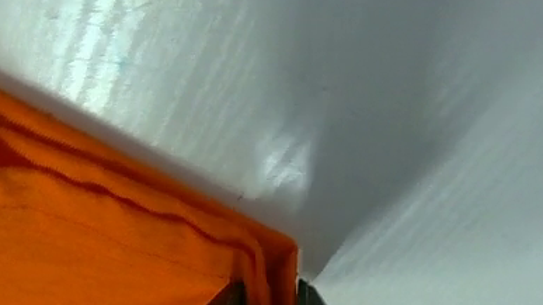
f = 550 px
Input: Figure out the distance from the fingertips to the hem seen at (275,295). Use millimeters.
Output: 2
